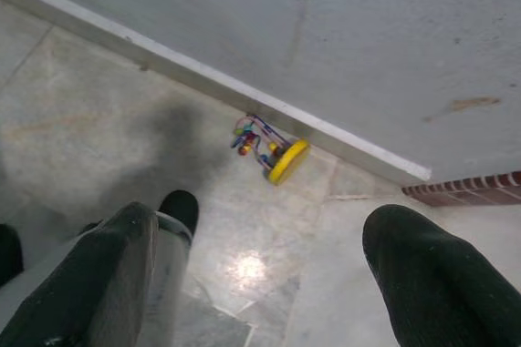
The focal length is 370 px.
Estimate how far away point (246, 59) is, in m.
0.46
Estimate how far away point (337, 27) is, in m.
0.32
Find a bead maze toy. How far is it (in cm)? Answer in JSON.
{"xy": [285, 157], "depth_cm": 55.9}
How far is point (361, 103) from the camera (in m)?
0.44
